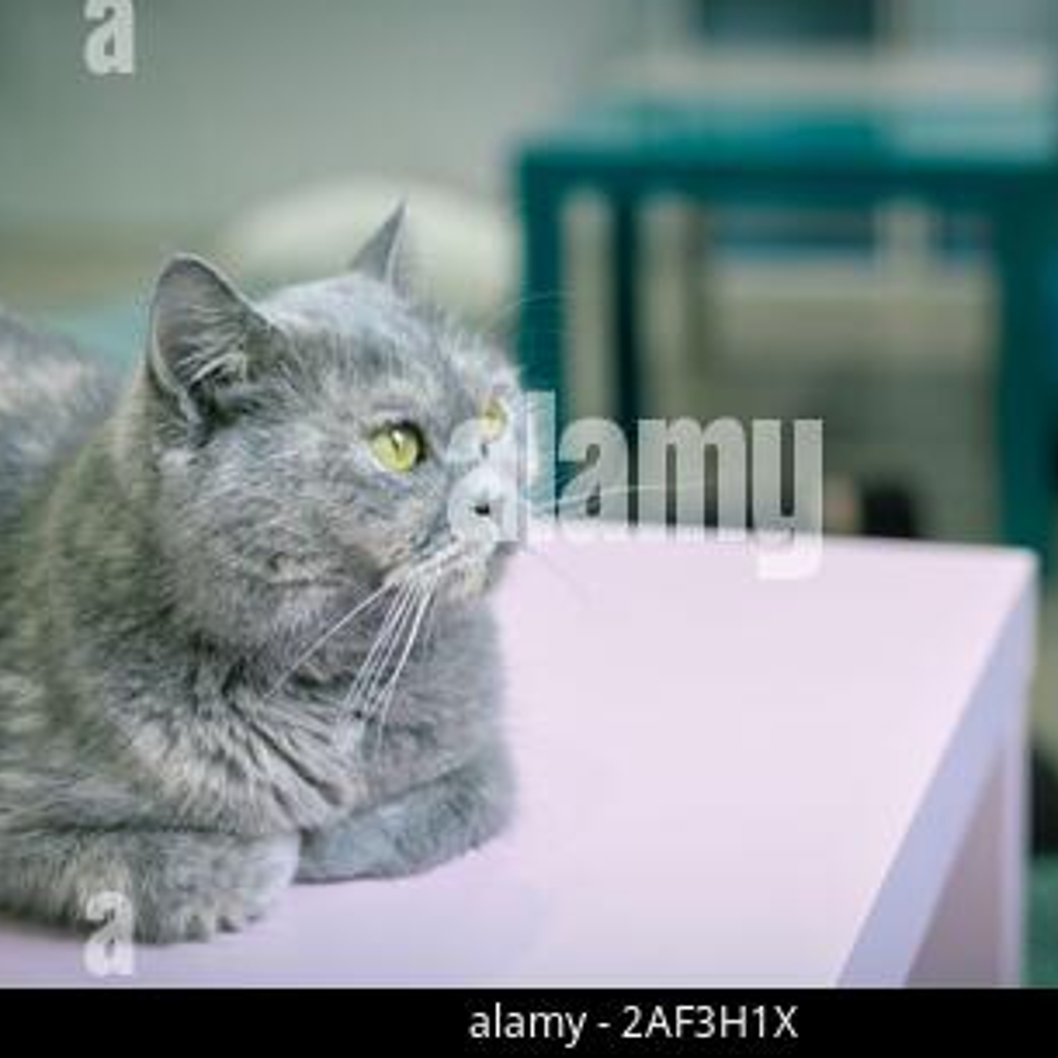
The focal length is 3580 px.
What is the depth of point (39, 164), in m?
2.776
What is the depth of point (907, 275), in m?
5.107
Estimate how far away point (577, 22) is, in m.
5.023
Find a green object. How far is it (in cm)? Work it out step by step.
Position in the image: (823, 178)
Endpoints: (518, 164), (1052, 282)
Span in the image = √((1052 - 518)² + (282 - 164)²) = 547 px
Physical span ≈ 55.0 cm
Distance = focal length · physical span / span in the image = 3580 · 55.0 / 547 = 360.0 cm
